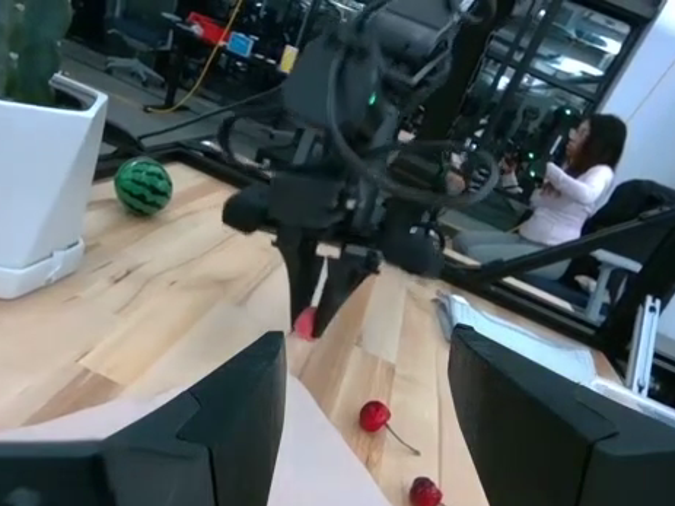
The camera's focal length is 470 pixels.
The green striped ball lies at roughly fifty-one centimetres from the camera.
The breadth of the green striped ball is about six centimetres.
